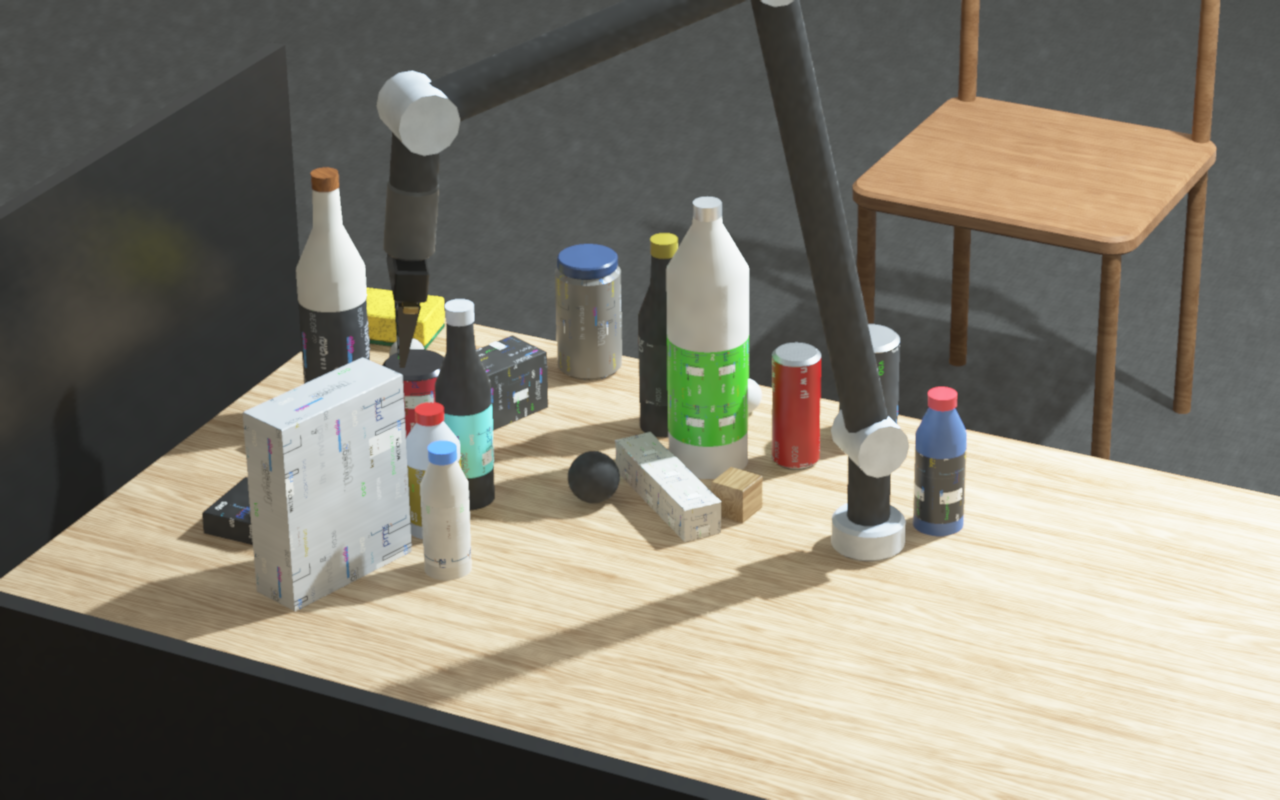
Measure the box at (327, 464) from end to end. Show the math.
Physical size ≈ 22.3 cm
Endpoints: (321, 376), (337, 589)
Size in the image = √((337 - 321)² + (589 - 376)²) = 214 px
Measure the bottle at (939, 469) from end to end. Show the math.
Physical size ≈ 16.3 cm
Endpoints: (938, 535), (942, 387)
Size in the image = √((942 - 938)² + (535 - 387)²) = 148 px
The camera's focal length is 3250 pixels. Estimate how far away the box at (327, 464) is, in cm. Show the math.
Depth = focal length × physical size / size in the image = 3250 × 22.3 / 214 = 338.7 cm
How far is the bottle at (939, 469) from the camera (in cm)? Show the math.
Depth = focal length × physical size / size in the image = 3250 × 16.3 / 148 = 357.9 cm
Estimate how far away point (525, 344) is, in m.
3.694
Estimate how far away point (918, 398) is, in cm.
516.3
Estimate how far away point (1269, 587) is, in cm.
333.4
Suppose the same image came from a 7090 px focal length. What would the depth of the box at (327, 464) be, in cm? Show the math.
Depth = focal length × physical size / size in the image = 7090 × 22.3 / 214 = 738.8 cm
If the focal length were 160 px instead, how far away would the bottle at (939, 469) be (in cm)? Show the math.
Depth = focal length × physical size / size in the image = 160 × 16.3 / 148 = 17.6 cm
